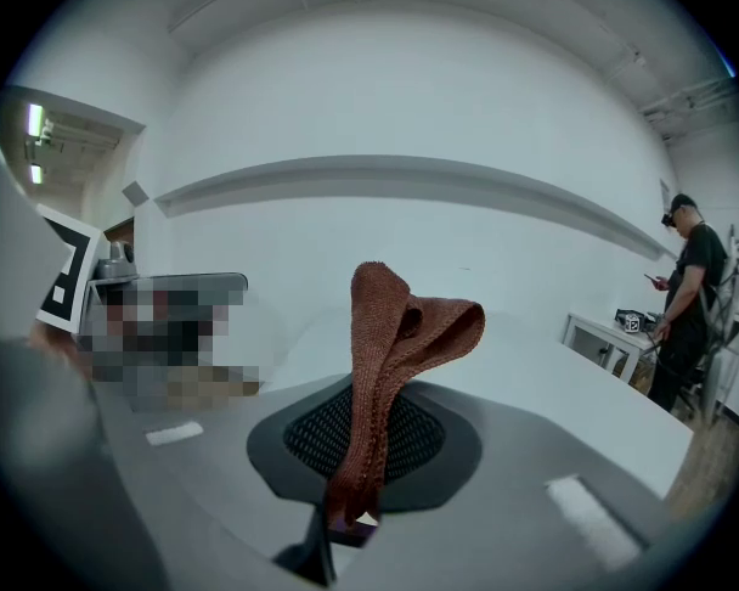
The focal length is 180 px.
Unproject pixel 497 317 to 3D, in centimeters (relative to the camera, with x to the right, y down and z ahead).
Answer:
(65.5, 12.1, 82.3)

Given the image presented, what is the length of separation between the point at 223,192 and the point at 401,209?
3.628ft

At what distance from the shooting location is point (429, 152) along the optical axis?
63.4cm

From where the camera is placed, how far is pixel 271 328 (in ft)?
3.465

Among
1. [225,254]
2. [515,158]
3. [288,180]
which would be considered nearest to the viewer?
[515,158]

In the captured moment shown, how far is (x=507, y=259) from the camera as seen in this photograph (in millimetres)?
834

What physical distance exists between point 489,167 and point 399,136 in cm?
42.1

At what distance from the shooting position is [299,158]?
0.686 metres

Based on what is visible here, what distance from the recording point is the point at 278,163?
71.4 cm

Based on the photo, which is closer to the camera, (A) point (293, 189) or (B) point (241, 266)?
(A) point (293, 189)

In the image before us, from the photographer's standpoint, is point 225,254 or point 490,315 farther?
point 225,254

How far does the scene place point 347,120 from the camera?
631 mm

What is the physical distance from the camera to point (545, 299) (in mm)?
859

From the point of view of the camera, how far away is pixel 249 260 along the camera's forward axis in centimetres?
96.5

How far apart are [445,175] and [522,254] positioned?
599mm

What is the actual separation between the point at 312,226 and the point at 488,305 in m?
1.029

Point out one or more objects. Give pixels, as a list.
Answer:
- person (682,299)

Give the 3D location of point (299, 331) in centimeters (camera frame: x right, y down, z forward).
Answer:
(-40.8, 21.1, 103.2)
